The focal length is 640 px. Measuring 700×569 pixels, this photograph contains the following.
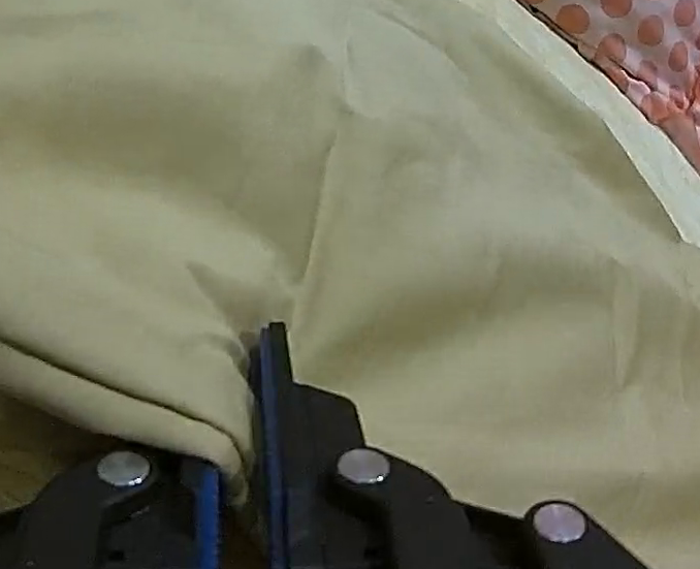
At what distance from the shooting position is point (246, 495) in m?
0.09

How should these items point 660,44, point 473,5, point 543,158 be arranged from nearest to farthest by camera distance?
1. point 543,158
2. point 473,5
3. point 660,44

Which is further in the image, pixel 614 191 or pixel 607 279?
pixel 614 191

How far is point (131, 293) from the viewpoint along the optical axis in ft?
0.33

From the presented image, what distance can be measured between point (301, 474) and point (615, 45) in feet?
1.67

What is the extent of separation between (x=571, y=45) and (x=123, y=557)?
1.678 ft

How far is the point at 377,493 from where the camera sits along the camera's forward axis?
0.260 ft

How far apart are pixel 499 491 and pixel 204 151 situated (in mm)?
116

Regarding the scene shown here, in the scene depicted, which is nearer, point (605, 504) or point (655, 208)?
point (605, 504)

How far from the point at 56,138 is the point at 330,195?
76 mm

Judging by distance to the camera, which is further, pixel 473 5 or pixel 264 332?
pixel 473 5

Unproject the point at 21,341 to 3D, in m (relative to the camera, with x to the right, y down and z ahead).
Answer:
(-0.048, 0.010, 0.084)

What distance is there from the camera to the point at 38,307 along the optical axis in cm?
8.8

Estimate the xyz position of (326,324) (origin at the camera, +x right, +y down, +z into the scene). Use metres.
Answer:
(-0.005, 0.009, 0.149)

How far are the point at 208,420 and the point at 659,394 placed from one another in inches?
8.36

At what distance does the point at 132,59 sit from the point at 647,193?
0.27 meters

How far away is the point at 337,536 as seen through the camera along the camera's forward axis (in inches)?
3.01

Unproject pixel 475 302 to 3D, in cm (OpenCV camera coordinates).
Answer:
(3.8, 0.6, 19.2)

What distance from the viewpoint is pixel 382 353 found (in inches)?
6.28

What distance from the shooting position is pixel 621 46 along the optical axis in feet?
1.57

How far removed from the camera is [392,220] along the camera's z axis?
0.598 feet

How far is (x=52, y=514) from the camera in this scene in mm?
69

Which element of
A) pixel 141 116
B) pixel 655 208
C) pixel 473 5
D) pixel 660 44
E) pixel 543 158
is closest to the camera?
pixel 141 116
